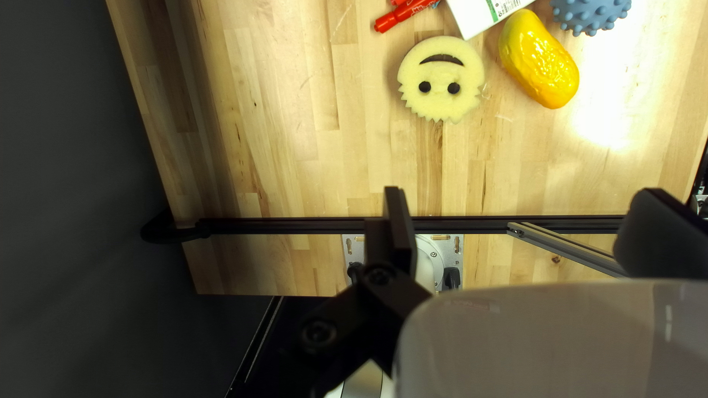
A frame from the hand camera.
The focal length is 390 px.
Looking at this photo, what's the depth of the yellow smiley sponge (centimeters)? Reply in plain English. Don't guess: give "null" if it isn't shown. -> Relative to the camera, the yellow smiley sponge sits at a depth of 46.7cm.
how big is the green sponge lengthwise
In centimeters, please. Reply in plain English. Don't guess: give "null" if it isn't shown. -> null
Locate a mango and estimate the distance from the camera (centimeters). Don't guess: give "null" if it isn't shown. -> (x=542, y=62), 43.6cm
